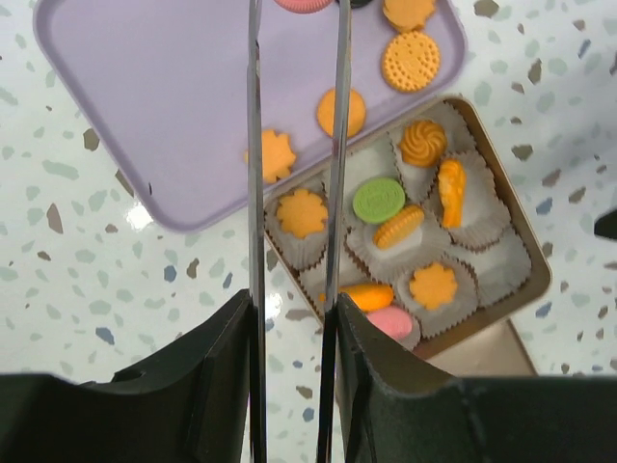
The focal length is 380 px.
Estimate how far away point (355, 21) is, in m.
0.312
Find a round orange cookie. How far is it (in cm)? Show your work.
Pixel: (412, 58)
Edge pixels: (411, 32), (411, 91)
Size in the image = 91 - 32 = 59 px
True size ≈ 4.7 cm
Depth = focal length * true size / size in the image = 380 * 4.7 / 59 = 30.3 cm
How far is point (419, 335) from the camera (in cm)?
34.0
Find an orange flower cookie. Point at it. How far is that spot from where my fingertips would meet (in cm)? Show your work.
Where the fingertips would meet: pixel (293, 296), depth ≈ 14.8 cm
Orange flower cookie: pixel (301, 212), depth ≈ 32.5 cm
Forward = object depth - fingertip depth = 32.5 - 14.8 = 17.7 cm
Right of the fingertips ≈ -0.3 cm
Down from the fingertips ≈ -4.3 cm
Distance = sqrt(forward^2 + right^2 + down^2) = sqrt(17.7^2 + (-0.3)^2 + (-4.3)^2) = 18.2 cm
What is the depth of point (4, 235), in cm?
33.5
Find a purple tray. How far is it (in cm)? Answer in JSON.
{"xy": [152, 71], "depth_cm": 31.4}
